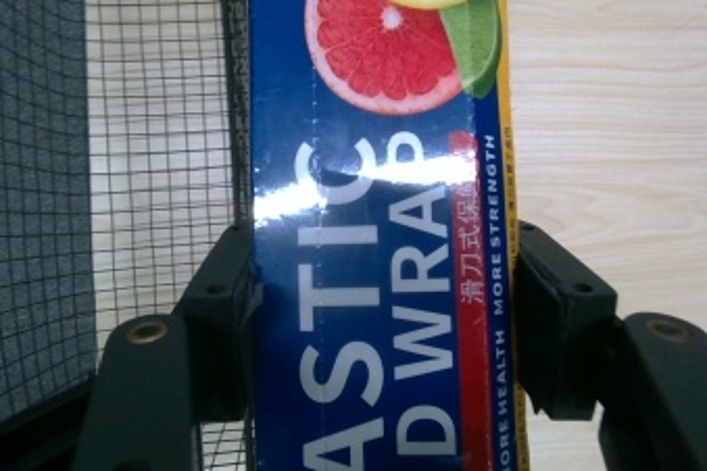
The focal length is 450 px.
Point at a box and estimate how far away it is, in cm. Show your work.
Pixel: (386, 221)
Opposite edges: (254, 222), (513, 218)
Apparent size = sqrt((513 - 254)^2 + (222 - 218)^2) = 259 px
Actual size ≈ 4.7 cm
Distance from the camera = focal length * actual size / apparent size = 450 * 4.7 / 259 = 8.2 cm
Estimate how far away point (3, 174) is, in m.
0.673
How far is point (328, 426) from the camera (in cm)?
7.8
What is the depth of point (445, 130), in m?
0.083
